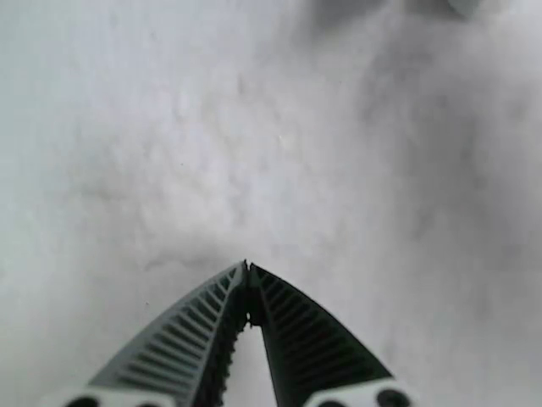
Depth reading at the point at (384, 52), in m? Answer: 0.158
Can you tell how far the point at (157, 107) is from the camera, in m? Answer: 0.183
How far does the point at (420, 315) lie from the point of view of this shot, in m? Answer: 0.145
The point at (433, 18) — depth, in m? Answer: 0.155
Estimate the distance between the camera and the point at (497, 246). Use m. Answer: 0.141
